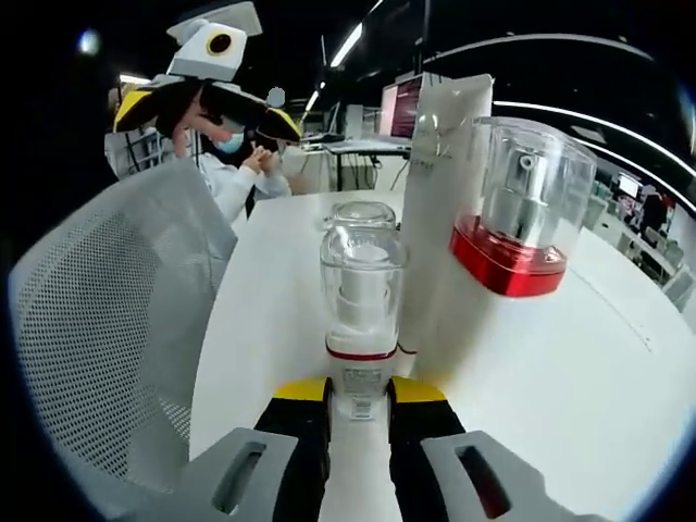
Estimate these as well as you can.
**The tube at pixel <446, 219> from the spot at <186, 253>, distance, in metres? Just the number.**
0.314

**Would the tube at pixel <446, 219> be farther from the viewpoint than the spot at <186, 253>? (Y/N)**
N.

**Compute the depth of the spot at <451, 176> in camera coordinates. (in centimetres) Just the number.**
8.1

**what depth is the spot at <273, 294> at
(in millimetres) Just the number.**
239

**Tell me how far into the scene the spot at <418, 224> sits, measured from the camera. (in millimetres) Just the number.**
107

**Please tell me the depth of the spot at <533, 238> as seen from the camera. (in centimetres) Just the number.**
5.3

